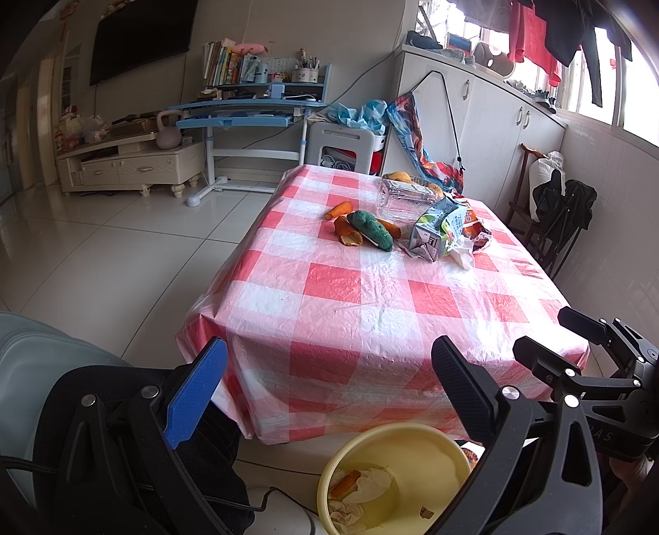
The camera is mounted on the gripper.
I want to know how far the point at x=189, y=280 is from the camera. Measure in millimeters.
810 millimeters
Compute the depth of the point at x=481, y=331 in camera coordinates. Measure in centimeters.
22.1 centimeters
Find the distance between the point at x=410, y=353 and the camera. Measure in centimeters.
19.4 centimeters
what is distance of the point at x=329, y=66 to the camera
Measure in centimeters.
106.0 centimeters
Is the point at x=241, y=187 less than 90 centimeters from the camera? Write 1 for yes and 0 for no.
0
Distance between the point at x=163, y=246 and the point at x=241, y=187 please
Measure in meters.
0.674 meters
